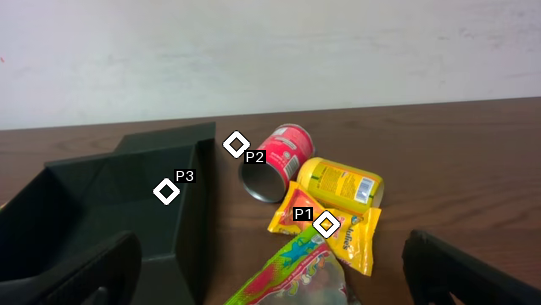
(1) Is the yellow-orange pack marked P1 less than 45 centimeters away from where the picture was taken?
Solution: Yes
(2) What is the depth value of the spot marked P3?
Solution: It's about 39 centimeters away.
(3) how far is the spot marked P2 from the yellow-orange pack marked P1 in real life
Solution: I'd say 28 centimeters.
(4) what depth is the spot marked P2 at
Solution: Depth: 51 centimeters.
